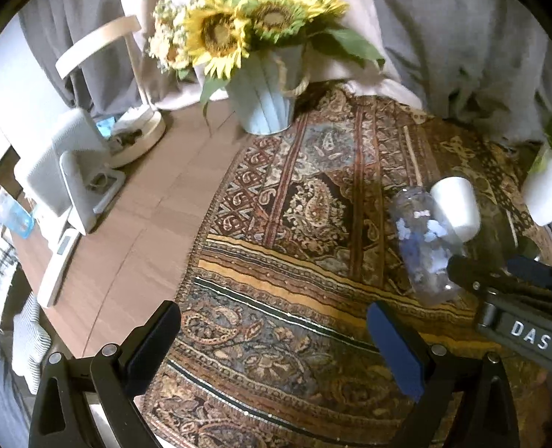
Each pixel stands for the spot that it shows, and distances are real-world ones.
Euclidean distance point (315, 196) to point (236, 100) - 20.4 cm
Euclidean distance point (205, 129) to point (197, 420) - 47.8 cm
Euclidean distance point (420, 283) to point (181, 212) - 30.8 cm
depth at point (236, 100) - 32.6 cm
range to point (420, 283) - 17.8 cm
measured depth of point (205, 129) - 41.9 cm
